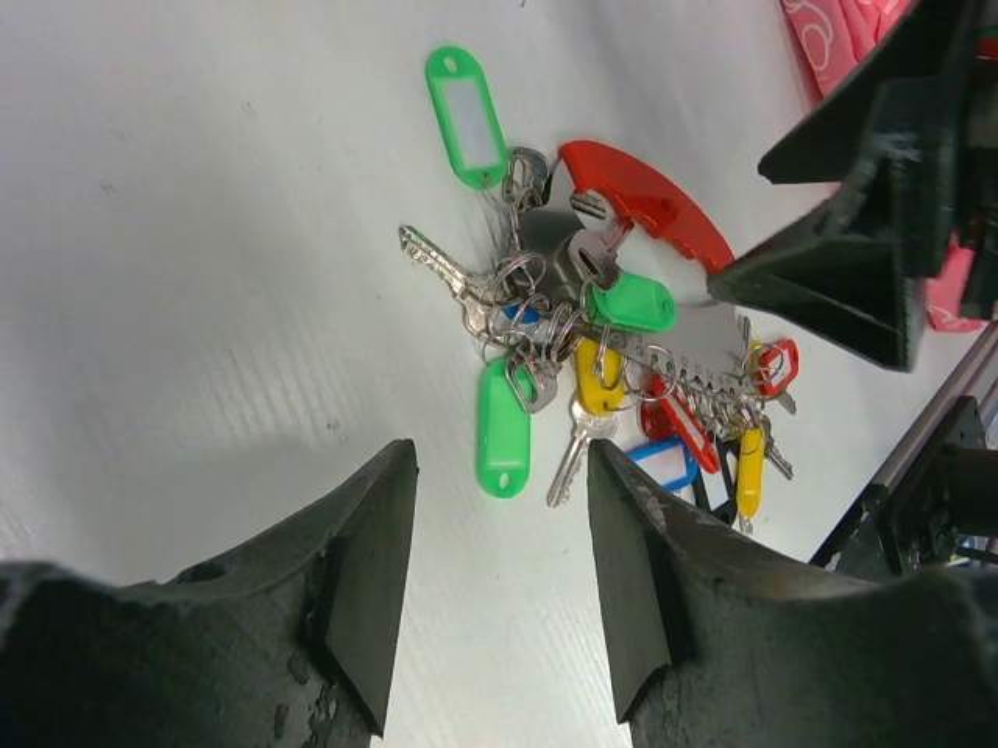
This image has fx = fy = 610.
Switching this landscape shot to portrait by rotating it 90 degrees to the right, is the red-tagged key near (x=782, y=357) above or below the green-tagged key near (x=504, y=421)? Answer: below
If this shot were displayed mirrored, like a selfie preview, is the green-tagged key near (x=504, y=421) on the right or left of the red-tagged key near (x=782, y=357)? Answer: right
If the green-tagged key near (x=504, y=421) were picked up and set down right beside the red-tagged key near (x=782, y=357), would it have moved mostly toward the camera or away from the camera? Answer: away from the camera
